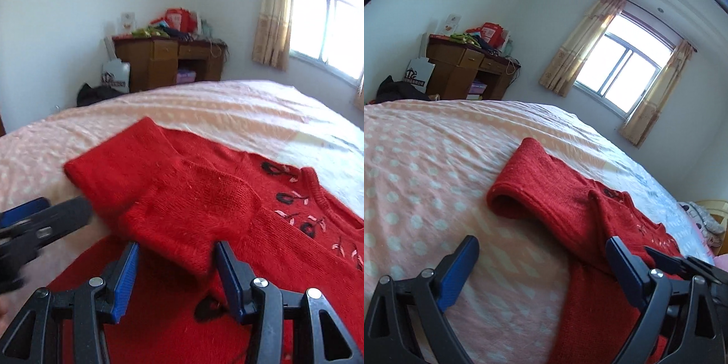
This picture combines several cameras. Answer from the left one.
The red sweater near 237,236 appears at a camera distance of 12.3 cm.
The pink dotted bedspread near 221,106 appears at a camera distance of 35.2 cm.
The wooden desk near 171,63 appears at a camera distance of 143.5 cm.
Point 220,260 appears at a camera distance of 9.7 cm.
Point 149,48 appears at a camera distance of 122.8 cm.
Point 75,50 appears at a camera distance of 118.8 cm.
